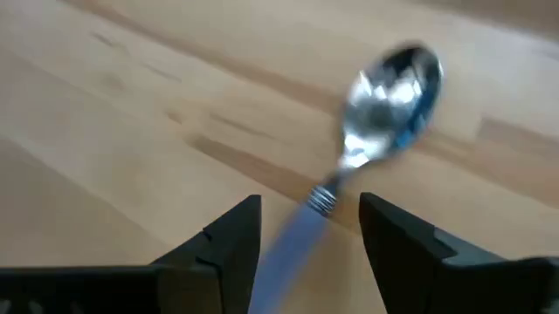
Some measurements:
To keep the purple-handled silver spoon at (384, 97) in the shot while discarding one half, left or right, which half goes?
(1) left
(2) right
(1)
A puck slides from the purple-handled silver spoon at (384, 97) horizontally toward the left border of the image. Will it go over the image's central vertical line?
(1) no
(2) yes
(2)
